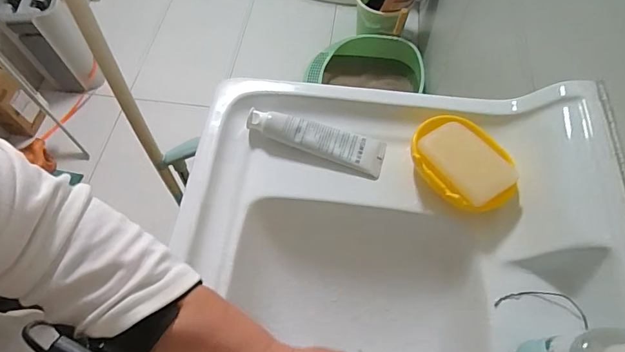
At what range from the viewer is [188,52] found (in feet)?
7.838

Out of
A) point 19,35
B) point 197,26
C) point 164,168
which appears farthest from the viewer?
point 197,26

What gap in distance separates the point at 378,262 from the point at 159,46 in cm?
226.3

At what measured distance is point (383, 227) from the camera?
0.513m

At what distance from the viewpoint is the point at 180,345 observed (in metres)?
0.292

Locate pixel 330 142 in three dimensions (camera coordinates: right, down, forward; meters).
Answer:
(0.023, -0.044, 0.516)

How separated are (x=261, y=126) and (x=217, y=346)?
30.0cm

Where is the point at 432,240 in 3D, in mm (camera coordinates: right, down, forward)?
(150, 81, 501)

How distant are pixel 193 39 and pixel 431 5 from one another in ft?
4.499

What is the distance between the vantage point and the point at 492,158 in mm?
465

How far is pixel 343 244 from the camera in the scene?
53.1 centimetres

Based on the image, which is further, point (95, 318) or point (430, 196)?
point (430, 196)

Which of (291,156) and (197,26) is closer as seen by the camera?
(291,156)

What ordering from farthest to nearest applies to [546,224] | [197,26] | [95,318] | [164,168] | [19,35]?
1. [197,26]
2. [19,35]
3. [164,168]
4. [546,224]
5. [95,318]

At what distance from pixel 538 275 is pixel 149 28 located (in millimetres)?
2420

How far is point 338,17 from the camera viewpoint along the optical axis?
1.892m

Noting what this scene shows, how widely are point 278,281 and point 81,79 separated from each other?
1.523 m

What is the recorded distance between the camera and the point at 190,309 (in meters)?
0.297

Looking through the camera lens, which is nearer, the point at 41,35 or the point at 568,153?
the point at 568,153

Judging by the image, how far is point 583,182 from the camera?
21.17 inches

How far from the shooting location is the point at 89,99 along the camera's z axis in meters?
1.706

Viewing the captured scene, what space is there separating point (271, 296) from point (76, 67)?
1481 millimetres

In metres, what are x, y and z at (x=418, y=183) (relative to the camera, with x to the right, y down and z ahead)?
(0.132, 0.009, 0.498)
